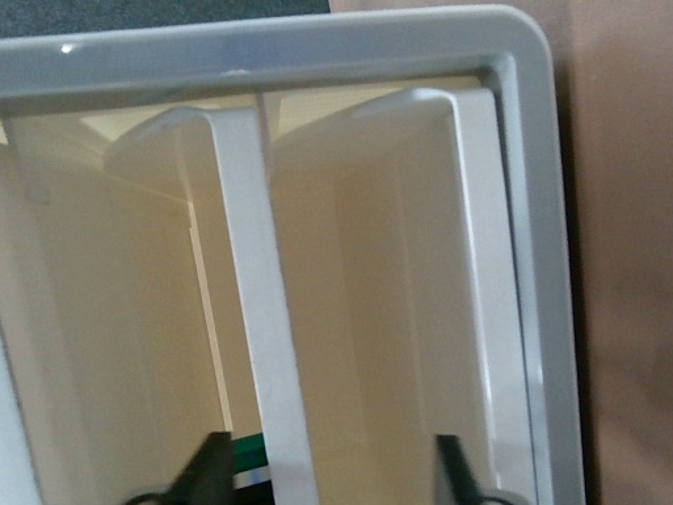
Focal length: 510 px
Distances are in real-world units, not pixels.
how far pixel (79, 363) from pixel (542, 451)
0.142 m

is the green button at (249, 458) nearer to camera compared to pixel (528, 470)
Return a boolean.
false

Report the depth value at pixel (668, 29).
0.107 m

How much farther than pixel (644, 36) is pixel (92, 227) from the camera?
0.072 m

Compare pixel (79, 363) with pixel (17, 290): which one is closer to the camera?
pixel (17, 290)

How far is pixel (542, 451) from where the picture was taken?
0.147 m

